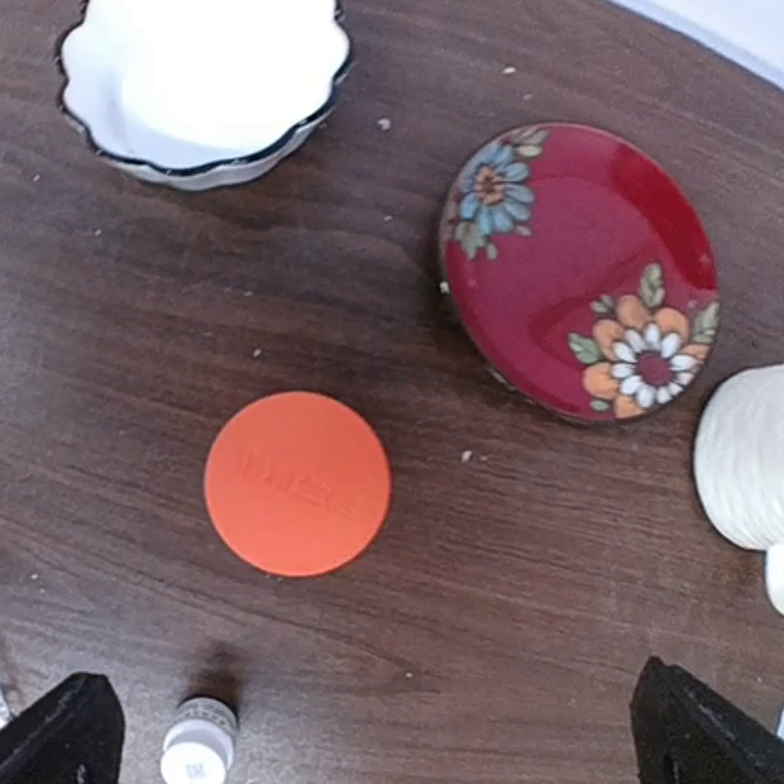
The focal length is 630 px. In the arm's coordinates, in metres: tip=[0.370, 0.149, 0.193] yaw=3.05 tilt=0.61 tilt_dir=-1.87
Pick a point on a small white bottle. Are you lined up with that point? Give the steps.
Small white bottle: pixel (200, 740)
Going straight down, the gripper lands at: (319, 578)
Error right in the picture ≈ -0.051 m
Error up in the picture ≈ -0.061 m
Picture right, in the arm's axes = (cos(yaw), sin(yaw)) = (cos(3.05), sin(3.05)) = (-0.996, 0.091)
Picture up, in the arm's axes = (-sin(yaw), cos(yaw)) = (-0.091, -0.996)
Move = error right × picture right + error up × picture up = -0.051 × (-0.996, 0.091) + (-0.061) × (-0.091, -0.996) = (0.056, 0.056) m
Goal = tip + move = (0.370, 0.149) + (0.056, 0.056) = (0.426, 0.205) m
Length of the move = √(0.056² + 0.056²) = 0.079 m
Lined up (within 0.02 m)? 0.079 ≥ 0.02, so no
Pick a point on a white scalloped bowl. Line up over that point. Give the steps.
White scalloped bowl: pixel (204, 61)
Going straight down, the gripper lands at: (319, 578)
Error right in the picture ≈ -0.061 m
Error up in the picture ≈ 0.250 m
Picture right, in the arm's axes = (cos(yaw), sin(yaw)) = (cos(3.05), sin(3.05)) = (-0.996, 0.091)
Picture up, in the arm's axes = (-sin(yaw), cos(yaw)) = (-0.091, -0.996)
Move = error right × picture right + error up × picture up = -0.061 × (-0.996, 0.091) + 0.250 × (-0.091, -0.996) = (0.038, -0.255) m
Goal = tip + move = (0.370, 0.149) + (0.038, -0.255) = (0.408, -0.106) m
Length of the move = √(0.038² + (-0.255)²) = 0.258 m
Lined up before the move (within 0.02 m)? 0.258 ≥ 0.02, so no
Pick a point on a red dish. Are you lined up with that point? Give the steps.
Red dish: pixel (577, 265)
Going straight down, the gripper lands at: (319, 578)
Error right in the picture ≈ 0.130 m
Error up in the picture ≈ 0.148 m
Picture right, in the arm's axes = (cos(yaw), sin(yaw)) = (cos(3.05), sin(3.05)) = (-0.996, 0.091)
Picture up, in the arm's axes = (-sin(yaw), cos(yaw)) = (-0.091, -0.996)
Move = error right × picture right + error up × picture up = 0.130 × (-0.996, 0.091) + 0.148 × (-0.091, -0.996) = (-0.143, -0.136) m
Goal = tip + move = (0.370, 0.149) + (-0.143, -0.136) = (0.227, 0.013) m
Length of the move = √((-0.143)² + (-0.136)²) = 0.197 m
Lined up (within 0.02 m)? 0.197 ≥ 0.02, so no
